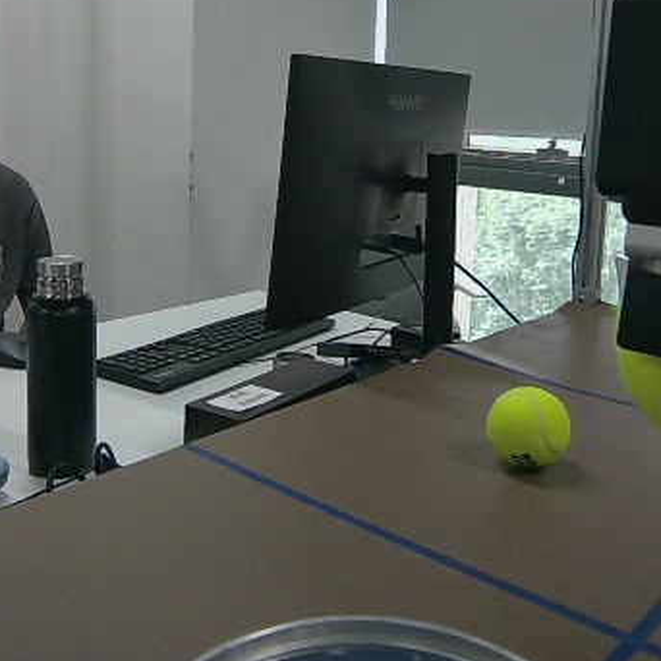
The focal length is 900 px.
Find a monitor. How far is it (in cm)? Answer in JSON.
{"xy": [372, 130], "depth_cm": 114.3}
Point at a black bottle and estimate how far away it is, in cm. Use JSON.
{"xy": [62, 310], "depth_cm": 91.6}
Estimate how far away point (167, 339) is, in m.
1.42
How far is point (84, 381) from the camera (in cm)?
93.9
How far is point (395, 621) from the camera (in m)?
0.52
